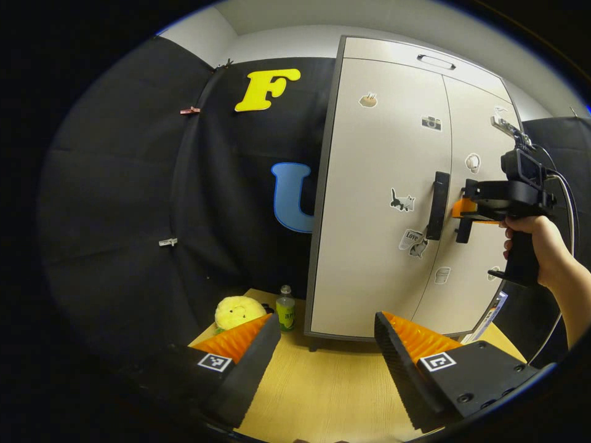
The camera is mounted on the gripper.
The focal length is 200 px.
how far is it point (450, 198) to the bottle at (285, 307)
Use a full sentence.
The real-world distance between point (450, 198) and the bottle at (285, 307) is approximately 562 mm.

Could you check if point (469, 136) is closer to the camera than 200 mm?
No.

Is the gap between the camera and the plush toy at (237, 312) smaller than 400 mm?
No.

From this vantage point, how far off is the bottle at (285, 307)? Use a full sentence.
The camera is separated from the bottle at (285, 307) by 559 mm.

What's the camera depth reading for the cabinet at (388, 203)? Use a full sentence.
The distance from the camera to the cabinet at (388, 203) is 344 mm.

Which is closer: point (445, 353), point (340, 295)? Use a full sentence.
Comparing point (445, 353) and point (340, 295), the smaller distance from the camera belongs to point (445, 353).

Kindly provide the distance between point (445, 353) and the plush toy at (237, 312). Use a full sentence.
The plush toy at (237, 312) lies at a distance from point (445, 353) of about 609 mm.

What's the depth of point (404, 142) in this frame? Tell me briefly.
The picture puts point (404, 142) at a depth of 315 mm.

